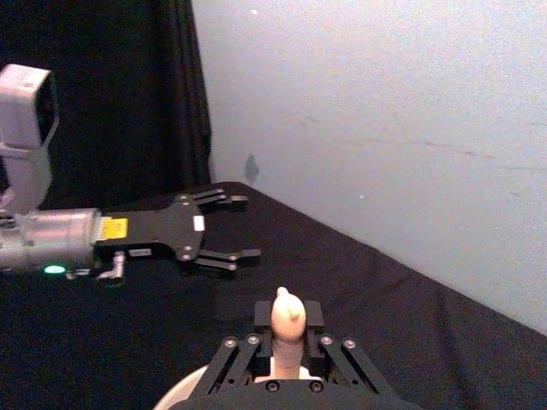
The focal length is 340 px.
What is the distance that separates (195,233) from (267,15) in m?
0.480

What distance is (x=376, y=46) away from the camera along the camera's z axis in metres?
0.444

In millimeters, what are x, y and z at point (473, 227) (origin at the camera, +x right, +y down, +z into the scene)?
(240, 27, 398)

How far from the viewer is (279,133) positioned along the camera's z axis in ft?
2.204

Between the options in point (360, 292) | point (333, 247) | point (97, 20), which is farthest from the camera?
point (97, 20)

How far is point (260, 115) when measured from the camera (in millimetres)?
714

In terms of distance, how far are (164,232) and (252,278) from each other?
7.34 inches

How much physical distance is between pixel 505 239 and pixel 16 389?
1.697ft

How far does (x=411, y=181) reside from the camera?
453 mm

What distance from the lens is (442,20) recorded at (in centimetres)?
36.8

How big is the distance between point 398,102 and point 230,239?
33.8 cm

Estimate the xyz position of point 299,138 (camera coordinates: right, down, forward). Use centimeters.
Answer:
(5.2, -12.3, 62.5)

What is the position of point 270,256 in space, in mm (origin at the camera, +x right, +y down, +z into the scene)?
(-1, 80, 522)

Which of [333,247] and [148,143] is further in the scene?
[148,143]

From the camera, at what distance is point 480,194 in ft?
1.253

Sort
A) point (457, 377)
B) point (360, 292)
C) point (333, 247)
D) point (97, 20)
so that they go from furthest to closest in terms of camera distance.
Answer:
1. point (97, 20)
2. point (333, 247)
3. point (360, 292)
4. point (457, 377)

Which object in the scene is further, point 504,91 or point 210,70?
point 210,70

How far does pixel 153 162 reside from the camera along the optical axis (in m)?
0.940

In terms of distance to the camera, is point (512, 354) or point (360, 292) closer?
point (512, 354)

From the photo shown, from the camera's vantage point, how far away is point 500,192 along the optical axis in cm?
36.4

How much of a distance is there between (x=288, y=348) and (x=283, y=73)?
21.93 inches

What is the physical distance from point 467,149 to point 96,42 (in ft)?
2.680

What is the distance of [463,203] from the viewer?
40.1 centimetres
